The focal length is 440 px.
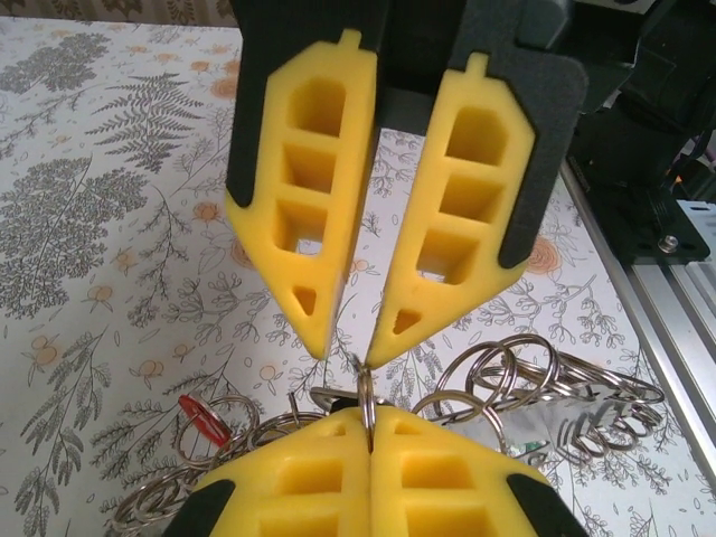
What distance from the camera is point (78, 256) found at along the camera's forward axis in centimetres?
29.8

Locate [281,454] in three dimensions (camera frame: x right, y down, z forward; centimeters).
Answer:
(-1.3, 3.1, 7.2)

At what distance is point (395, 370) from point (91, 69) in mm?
441

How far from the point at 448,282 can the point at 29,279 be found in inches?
11.99

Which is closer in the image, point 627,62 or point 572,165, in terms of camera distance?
point 627,62

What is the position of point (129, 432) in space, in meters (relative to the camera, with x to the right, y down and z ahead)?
(-0.124, 0.087, 0.230)

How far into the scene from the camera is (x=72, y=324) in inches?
10.48

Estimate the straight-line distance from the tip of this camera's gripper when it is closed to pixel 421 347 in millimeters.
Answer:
183

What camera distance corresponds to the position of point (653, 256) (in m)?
0.322

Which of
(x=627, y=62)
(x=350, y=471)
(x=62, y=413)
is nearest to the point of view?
(x=350, y=471)

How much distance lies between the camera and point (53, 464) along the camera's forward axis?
0.715 ft

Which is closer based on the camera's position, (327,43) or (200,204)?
(327,43)

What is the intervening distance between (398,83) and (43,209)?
0.322 metres

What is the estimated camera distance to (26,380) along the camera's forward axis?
9.58 inches

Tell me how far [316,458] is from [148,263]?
269 millimetres

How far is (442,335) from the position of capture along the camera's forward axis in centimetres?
27.8

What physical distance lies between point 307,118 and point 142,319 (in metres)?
0.230

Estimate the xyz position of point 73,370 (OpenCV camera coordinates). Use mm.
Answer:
(-166, 59, 249)

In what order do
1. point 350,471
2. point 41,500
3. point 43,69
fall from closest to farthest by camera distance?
point 350,471
point 41,500
point 43,69

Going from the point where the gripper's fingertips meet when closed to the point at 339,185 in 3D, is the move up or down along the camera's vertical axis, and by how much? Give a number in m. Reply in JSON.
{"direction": "up", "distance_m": 0.051}

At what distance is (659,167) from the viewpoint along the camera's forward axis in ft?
1.143

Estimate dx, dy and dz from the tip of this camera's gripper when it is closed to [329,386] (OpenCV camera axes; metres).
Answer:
(-0.021, 0.034, 0.159)

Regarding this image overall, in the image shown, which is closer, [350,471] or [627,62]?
[350,471]

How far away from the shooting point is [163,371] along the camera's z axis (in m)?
0.252

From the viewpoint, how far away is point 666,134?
0.322m

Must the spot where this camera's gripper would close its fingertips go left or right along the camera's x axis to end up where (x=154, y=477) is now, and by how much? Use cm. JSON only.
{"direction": "left", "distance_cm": 10.6}

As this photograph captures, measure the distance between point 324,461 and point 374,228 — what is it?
10.54 inches
